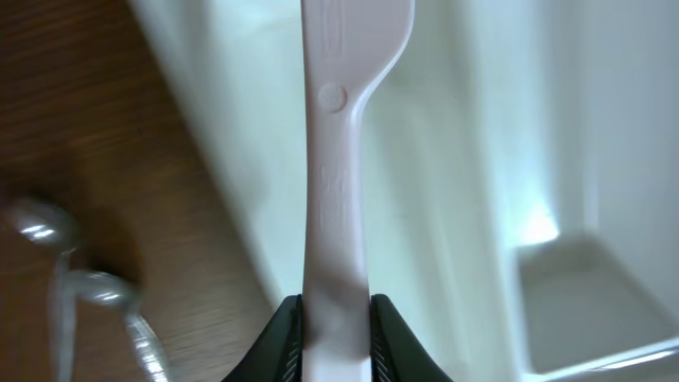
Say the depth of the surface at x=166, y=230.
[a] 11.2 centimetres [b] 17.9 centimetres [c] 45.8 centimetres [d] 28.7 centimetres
[b]
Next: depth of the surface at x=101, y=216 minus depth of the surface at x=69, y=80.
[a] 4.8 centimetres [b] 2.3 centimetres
[b]
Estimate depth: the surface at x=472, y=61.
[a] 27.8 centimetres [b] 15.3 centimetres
[b]
